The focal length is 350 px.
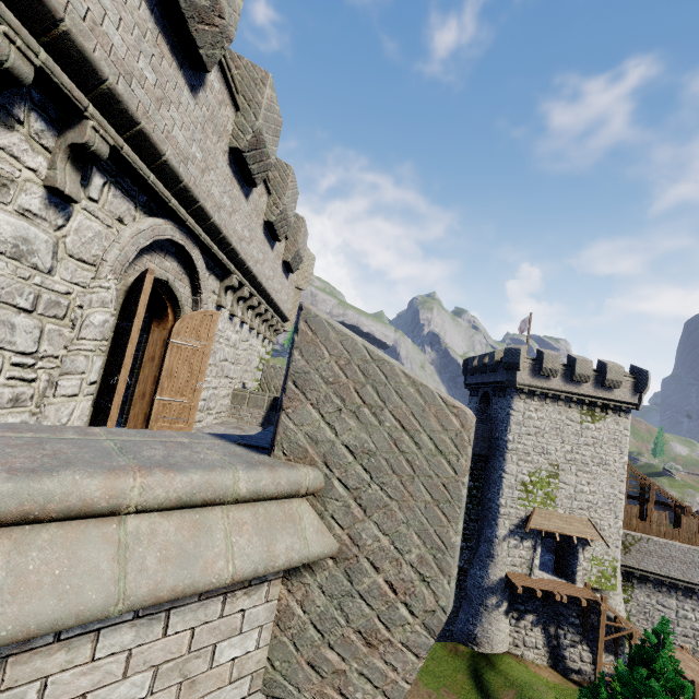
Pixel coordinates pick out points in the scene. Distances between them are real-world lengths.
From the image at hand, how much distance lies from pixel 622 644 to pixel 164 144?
3979 centimetres

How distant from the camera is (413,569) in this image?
206 centimetres

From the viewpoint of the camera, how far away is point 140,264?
5.69 metres

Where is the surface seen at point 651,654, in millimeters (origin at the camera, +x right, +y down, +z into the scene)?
(9687, 9792, 11211)

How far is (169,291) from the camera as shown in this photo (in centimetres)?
666

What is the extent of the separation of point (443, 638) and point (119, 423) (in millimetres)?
33234

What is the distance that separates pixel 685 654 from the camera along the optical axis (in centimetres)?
2545

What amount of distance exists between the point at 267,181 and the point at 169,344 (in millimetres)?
5287

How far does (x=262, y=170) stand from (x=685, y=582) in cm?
4114

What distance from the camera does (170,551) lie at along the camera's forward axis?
148cm

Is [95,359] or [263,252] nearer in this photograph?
[95,359]

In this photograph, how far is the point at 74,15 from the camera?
335 centimetres

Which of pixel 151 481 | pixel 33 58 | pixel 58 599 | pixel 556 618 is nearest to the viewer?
pixel 58 599

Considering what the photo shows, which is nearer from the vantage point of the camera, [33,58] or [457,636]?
[33,58]

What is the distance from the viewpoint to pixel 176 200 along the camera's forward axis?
5801 mm

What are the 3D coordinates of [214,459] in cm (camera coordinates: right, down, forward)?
(-72, 58, 186)

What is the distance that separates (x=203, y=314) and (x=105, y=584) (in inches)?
261

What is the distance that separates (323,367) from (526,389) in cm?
2968

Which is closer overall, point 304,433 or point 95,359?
point 304,433

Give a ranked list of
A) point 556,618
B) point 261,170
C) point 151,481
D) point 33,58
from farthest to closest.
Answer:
point 556,618 → point 261,170 → point 33,58 → point 151,481

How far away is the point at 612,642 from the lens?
25.8 metres

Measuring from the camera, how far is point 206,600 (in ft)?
5.69

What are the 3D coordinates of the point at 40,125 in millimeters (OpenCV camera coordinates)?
(-3173, -2308, 3594)
